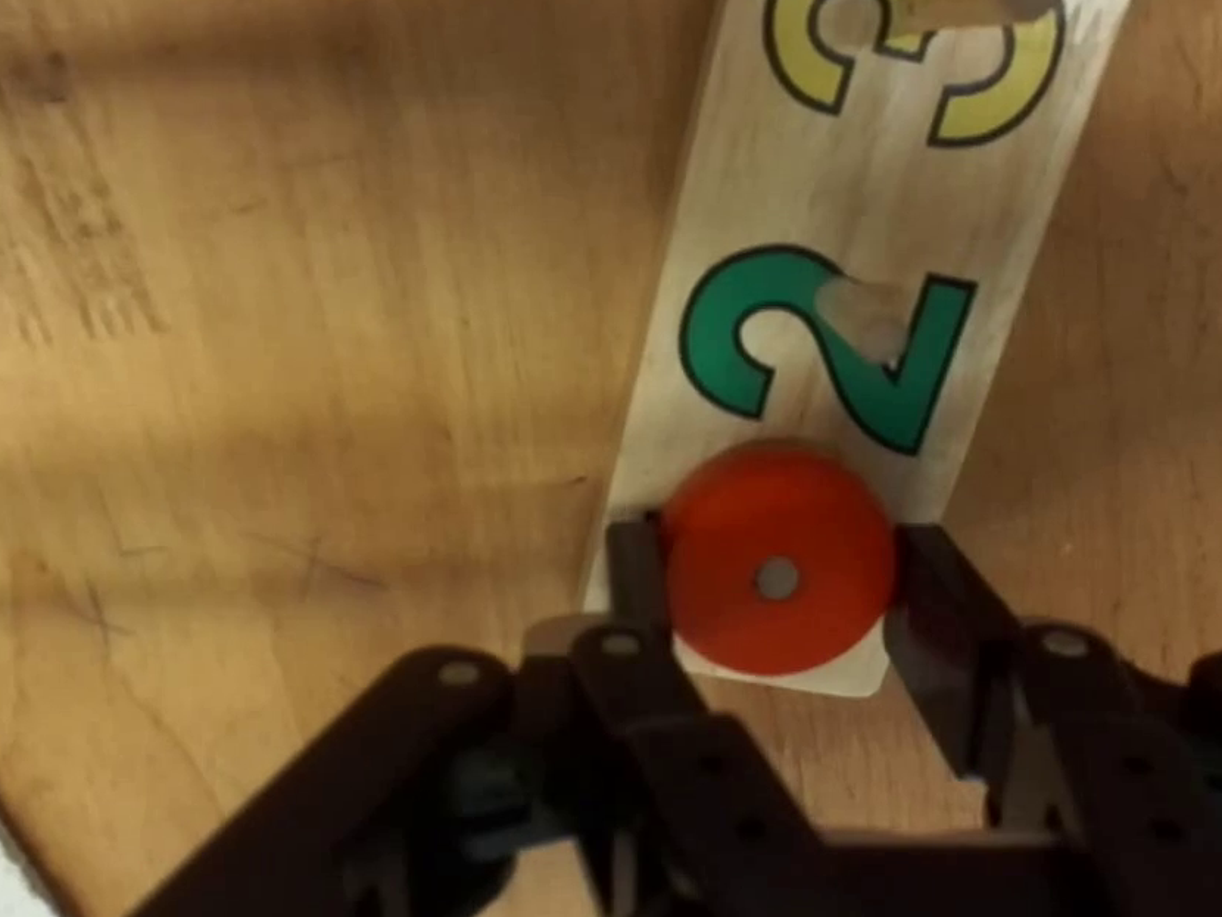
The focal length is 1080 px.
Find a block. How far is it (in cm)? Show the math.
Location: (779, 551)
Edges: (771, 440), (788, 676)
Size in the image = √((788 − 771)² + (676 − 440)²) = 237 px
Physical size ≈ 3.6 cm
Distance = focal length × physical size ÷ size in the image = 1080 × 3.6 ÷ 237 = 16.4 cm
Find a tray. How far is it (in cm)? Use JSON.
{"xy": [859, 197], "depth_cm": 16.1}
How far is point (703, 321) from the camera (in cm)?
16.8
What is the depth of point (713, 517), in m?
0.161
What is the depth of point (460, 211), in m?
0.163
